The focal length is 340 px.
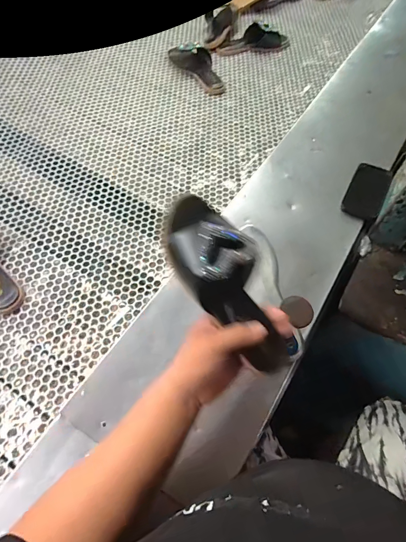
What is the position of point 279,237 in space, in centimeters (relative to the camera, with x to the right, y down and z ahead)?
(13.9, -6.1, 62.8)

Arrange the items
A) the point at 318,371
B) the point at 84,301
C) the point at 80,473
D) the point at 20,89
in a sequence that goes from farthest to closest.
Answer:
the point at 318,371
the point at 20,89
the point at 84,301
the point at 80,473

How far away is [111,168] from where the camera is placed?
73.7 cm

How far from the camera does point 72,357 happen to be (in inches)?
20.76

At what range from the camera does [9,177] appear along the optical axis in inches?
28.01

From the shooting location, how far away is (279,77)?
0.96 meters

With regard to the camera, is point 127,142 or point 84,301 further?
point 127,142

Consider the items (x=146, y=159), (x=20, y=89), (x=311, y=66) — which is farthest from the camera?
(x=311, y=66)

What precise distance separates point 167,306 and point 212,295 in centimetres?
17.0

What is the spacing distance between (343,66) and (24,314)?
3.385ft

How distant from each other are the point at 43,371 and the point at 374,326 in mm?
537

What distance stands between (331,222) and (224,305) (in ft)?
1.16

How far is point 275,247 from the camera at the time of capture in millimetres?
614

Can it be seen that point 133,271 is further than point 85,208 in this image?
No

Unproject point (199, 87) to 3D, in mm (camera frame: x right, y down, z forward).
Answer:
(-10, -479, 900)

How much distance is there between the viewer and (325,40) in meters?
1.09

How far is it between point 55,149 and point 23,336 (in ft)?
1.40

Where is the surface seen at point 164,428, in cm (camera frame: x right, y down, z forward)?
(-3.9, 15.7, 34.4)

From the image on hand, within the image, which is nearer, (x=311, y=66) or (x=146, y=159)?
(x=146, y=159)

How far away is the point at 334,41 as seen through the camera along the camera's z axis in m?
1.09

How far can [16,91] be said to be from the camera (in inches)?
33.43

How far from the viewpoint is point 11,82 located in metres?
0.86

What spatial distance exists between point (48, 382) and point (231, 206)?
0.44 metres
